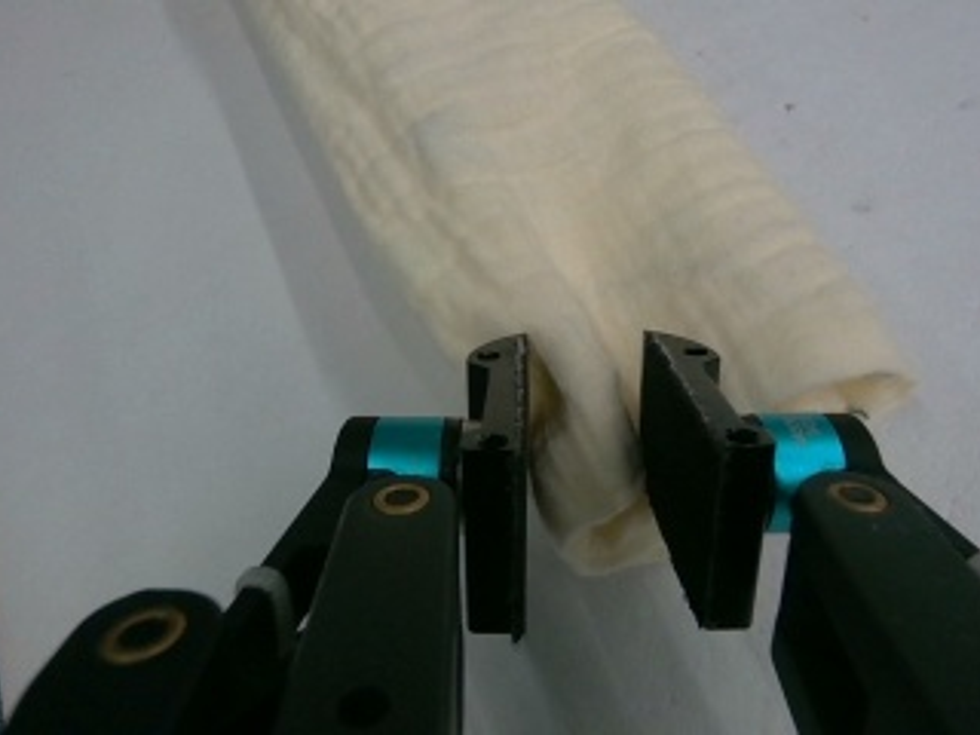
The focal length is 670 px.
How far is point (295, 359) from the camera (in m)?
0.140
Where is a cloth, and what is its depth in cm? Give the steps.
Location: (577, 218)
Edges: (411, 303), (718, 112)
Size in pixels = √((718 − 411)² + (303 − 112)²) = 362 px
Physical size ≈ 7.6 cm
Distance = focal length × physical size ÷ size in pixels = 670 × 7.6 ÷ 362 = 14.1 cm
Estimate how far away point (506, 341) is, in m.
0.094
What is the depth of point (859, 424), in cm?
7.7
